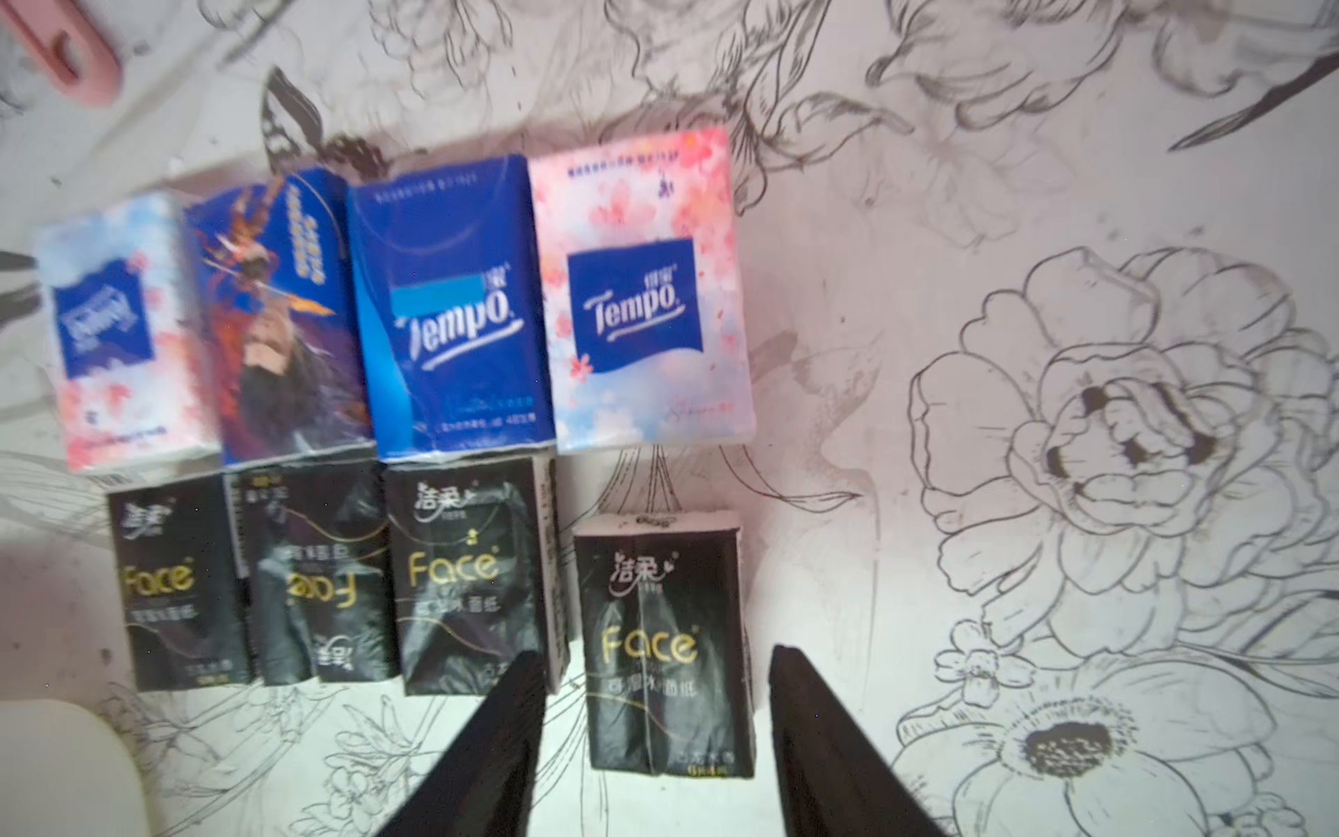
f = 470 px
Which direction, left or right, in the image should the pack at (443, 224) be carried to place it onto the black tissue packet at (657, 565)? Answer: Right
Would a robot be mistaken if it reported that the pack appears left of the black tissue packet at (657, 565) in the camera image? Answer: No
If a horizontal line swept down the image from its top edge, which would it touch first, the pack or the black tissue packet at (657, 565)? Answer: The pack
